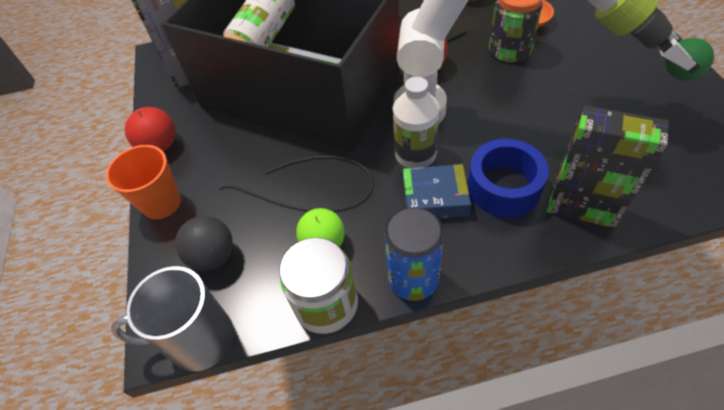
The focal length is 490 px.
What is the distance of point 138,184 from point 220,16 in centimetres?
32.3

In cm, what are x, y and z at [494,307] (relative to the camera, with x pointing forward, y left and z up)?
(150.1, -40.3, -31.2)

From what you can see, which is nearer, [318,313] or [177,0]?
[318,313]

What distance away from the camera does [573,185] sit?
0.63m

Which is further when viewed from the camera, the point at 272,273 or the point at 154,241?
the point at 154,241

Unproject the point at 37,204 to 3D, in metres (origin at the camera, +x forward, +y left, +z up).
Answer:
(1.885, 1.238, 0.002)

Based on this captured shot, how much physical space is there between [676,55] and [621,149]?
7.50 inches

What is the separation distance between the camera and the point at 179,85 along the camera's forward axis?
0.91m

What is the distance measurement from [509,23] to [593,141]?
337 mm

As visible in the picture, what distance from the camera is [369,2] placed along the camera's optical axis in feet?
2.59

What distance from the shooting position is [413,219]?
0.56 metres

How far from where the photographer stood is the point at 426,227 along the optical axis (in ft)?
1.82

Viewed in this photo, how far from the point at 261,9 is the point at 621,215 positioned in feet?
1.95

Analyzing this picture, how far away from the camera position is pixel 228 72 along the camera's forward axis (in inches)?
29.99

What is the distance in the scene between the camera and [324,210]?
26.04 inches

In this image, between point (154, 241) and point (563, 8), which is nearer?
point (154, 241)

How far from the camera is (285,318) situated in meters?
0.64
